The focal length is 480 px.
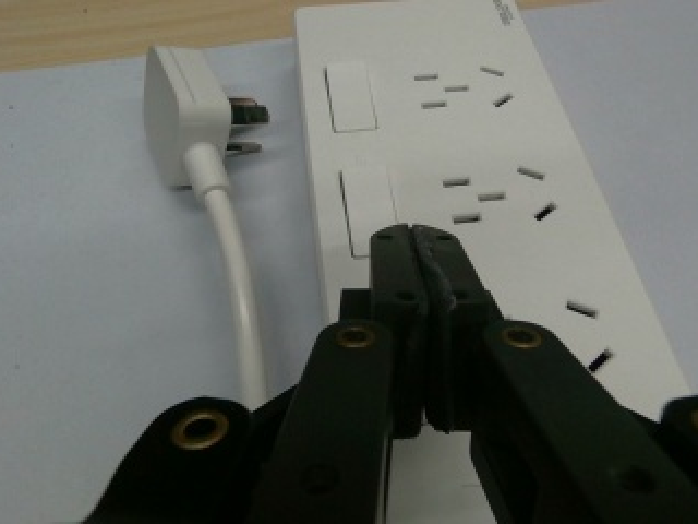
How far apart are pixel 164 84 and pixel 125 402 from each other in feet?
0.307

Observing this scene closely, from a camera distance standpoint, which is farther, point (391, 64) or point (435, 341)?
point (391, 64)

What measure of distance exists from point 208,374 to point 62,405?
0.131ft

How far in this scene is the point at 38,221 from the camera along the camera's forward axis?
0.163 m

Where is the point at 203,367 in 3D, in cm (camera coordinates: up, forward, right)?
(-3.1, 13.9, -4.1)

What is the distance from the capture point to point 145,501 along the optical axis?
5.2cm

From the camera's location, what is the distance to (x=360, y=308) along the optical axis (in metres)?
0.087

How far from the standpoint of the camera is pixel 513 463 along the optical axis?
6.8cm

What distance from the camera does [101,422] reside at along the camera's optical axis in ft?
0.436

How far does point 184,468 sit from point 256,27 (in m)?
0.230

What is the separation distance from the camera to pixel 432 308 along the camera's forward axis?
8.3 centimetres

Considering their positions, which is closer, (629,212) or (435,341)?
(435,341)

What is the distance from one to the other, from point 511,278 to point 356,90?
79 mm

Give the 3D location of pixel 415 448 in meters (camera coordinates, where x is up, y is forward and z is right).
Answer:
(-0.036, 0.090, 0.013)

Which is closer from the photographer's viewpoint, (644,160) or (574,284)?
(574,284)

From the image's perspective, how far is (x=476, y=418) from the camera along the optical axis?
78 millimetres

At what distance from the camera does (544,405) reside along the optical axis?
0.060m

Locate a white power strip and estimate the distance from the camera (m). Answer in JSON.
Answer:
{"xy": [483, 173], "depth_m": 0.138}
